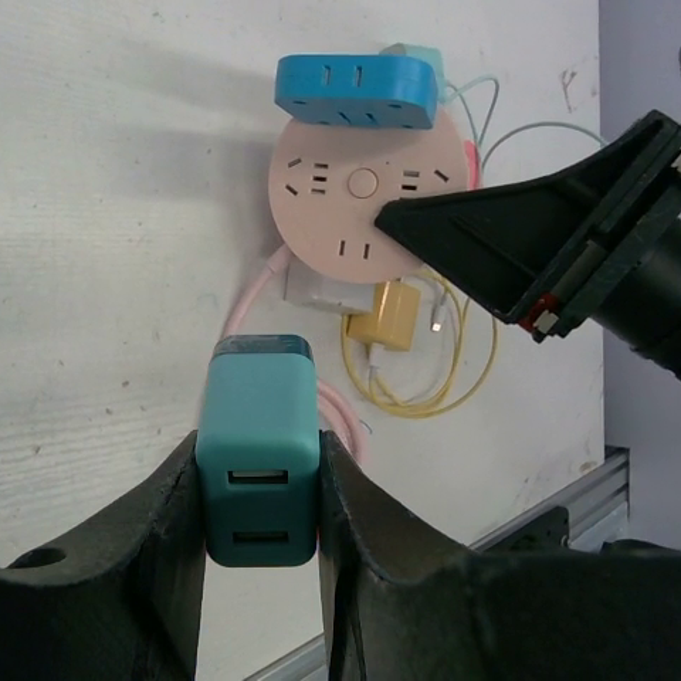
Q1. Tell me the move, in the camera's own directions (left/right, up/down, forward/back), that brings the round pink socket located at (334, 176) to where the teal USB plug located at (257, 433) is.
A1. 26 mm to the left, then 101 mm down, then 156 mm back

Q2. Please say whether the teal USB plug is too wide for gripper fingers that open to 10 mm. Answer yes or no.
A2. yes

